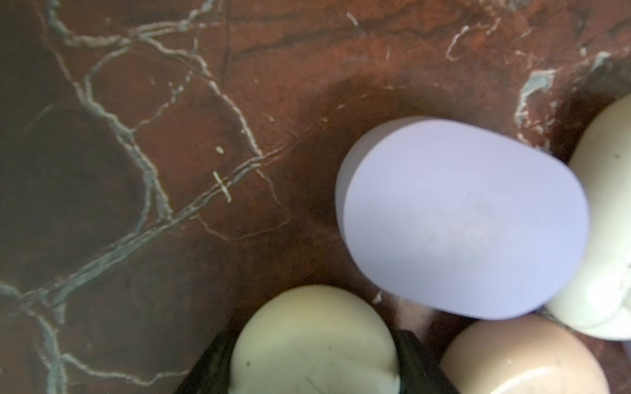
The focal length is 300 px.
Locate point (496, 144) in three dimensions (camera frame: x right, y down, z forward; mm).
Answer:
(39, -11, 63)

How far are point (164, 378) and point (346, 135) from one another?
9.6cm

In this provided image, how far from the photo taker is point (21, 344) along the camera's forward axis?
3.78 inches

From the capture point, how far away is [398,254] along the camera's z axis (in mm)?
68

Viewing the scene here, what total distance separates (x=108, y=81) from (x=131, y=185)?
27mm

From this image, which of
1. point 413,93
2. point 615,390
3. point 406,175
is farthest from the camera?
point 615,390

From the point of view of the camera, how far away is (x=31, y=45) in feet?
0.24

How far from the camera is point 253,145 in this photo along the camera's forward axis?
8.4cm

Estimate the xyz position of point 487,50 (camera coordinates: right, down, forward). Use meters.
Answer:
(0.049, -0.039, 0.082)

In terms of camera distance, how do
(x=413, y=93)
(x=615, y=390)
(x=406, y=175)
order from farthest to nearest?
(x=615, y=390) → (x=413, y=93) → (x=406, y=175)

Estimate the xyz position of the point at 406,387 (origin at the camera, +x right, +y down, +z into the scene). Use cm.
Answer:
(2.5, 4.9, 8.6)

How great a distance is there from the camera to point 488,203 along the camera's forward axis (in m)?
0.07

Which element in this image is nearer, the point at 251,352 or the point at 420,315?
the point at 251,352

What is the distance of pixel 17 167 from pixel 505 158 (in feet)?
0.41

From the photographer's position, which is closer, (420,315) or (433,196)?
(433,196)

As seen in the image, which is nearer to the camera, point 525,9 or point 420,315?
point 525,9

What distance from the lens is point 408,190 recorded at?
6.4 cm

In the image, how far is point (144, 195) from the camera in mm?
86

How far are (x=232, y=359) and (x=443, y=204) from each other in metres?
0.07

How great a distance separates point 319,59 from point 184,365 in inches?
3.96

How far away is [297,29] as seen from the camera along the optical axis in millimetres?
77

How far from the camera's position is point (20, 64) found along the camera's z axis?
0.07m

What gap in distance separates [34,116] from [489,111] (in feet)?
0.42
